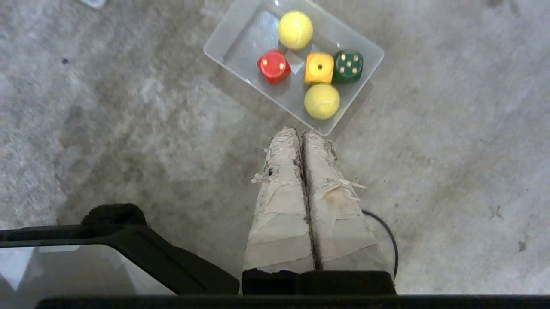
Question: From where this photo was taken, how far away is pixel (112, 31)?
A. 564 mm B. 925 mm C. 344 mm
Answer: A

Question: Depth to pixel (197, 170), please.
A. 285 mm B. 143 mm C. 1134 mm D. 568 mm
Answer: D

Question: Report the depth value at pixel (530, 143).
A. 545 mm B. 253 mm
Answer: A

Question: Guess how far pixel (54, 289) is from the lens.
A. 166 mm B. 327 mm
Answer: B

